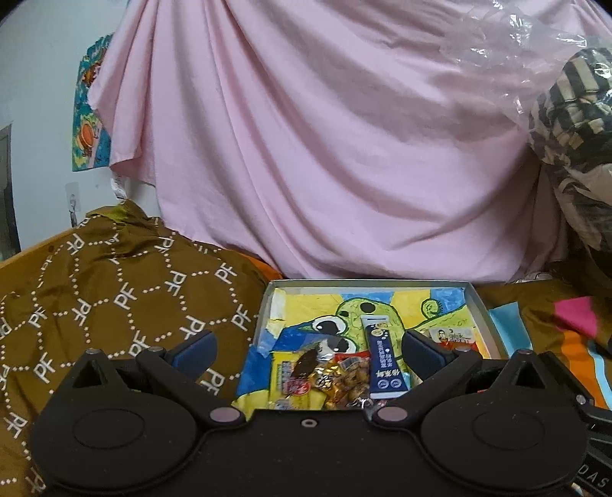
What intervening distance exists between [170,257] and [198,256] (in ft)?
0.137

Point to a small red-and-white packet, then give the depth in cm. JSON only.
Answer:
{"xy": [453, 337], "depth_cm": 39.3}

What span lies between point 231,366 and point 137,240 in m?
0.228

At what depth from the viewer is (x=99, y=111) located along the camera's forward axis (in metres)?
0.378

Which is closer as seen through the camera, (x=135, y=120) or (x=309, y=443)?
(x=309, y=443)

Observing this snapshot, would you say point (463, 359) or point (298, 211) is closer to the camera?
point (463, 359)

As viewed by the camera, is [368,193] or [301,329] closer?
[301,329]

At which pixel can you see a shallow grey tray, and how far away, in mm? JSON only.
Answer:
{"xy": [476, 296], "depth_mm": 426}

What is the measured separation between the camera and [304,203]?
1.551 feet

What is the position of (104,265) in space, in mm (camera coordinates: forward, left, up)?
(330, 290, -3)

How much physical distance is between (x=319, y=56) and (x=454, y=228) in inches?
15.54

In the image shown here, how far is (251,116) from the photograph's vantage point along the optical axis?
0.446m

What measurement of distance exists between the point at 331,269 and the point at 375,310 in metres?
0.106

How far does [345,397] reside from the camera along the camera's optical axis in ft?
0.990

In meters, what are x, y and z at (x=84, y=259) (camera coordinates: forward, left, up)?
(0.329, 0.335, 0.006)

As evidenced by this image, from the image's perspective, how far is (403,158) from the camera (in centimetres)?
45.9

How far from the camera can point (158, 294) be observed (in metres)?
0.344

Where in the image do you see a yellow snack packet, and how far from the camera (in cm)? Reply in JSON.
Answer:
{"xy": [293, 382], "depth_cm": 32.9}

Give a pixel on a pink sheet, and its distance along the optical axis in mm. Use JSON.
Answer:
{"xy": [326, 152], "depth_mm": 463}

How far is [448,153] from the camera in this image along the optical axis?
17.90 inches

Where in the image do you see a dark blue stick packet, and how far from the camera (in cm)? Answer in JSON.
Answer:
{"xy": [382, 360], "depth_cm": 33.7}

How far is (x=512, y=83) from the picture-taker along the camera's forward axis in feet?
1.201
